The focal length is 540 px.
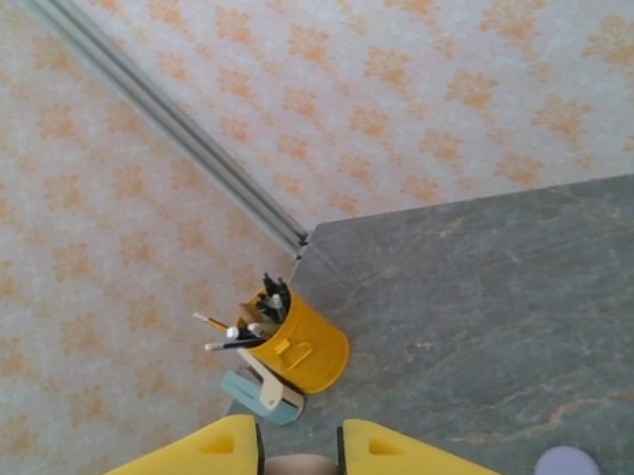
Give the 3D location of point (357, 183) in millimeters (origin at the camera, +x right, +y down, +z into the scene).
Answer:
(58, -78, 785)

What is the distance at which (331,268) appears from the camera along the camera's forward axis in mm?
813

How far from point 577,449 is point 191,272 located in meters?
0.580

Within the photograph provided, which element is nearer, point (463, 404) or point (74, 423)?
point (463, 404)

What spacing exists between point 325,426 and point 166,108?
50.7cm

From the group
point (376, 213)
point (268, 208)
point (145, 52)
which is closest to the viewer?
point (145, 52)

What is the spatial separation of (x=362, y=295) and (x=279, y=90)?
292 mm

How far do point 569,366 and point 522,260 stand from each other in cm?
14.2

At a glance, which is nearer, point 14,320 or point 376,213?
point 14,320

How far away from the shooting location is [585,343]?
1.607 feet

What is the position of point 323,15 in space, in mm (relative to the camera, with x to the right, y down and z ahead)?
(6, -236, 571)

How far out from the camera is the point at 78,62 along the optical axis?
2.402ft

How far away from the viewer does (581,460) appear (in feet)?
1.352

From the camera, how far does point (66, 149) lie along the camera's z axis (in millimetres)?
709

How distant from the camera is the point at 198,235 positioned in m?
0.840

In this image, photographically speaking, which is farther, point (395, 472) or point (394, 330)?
point (394, 330)

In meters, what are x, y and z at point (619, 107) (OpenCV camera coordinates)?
(0.292, -0.126, 0.520)

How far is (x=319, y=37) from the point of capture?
59.7 centimetres

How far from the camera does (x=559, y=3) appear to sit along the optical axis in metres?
0.464

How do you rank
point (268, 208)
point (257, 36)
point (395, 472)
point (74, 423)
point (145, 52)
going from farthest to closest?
1. point (268, 208)
2. point (145, 52)
3. point (74, 423)
4. point (257, 36)
5. point (395, 472)

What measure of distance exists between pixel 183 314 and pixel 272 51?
0.408 meters

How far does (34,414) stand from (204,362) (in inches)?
9.83

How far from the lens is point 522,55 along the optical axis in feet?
1.694
